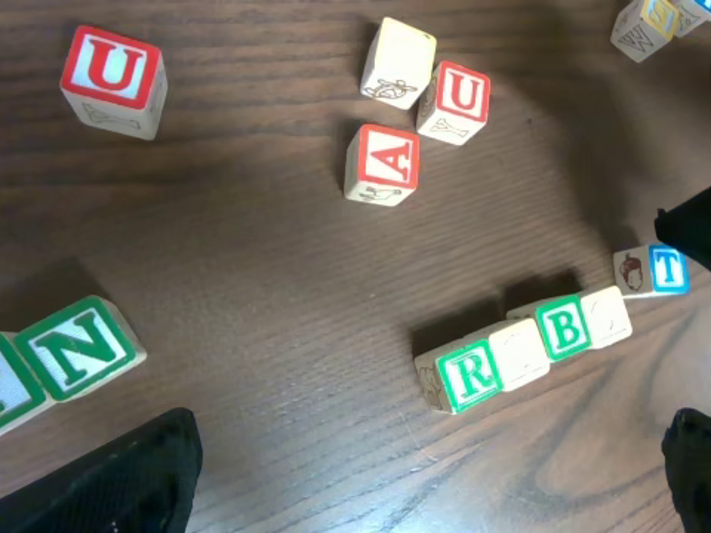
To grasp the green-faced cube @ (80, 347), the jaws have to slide left.
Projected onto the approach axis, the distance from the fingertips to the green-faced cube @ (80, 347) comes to 7 centimeters.
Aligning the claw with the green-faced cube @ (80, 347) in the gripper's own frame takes 13 centimeters left and 3 centimeters down.
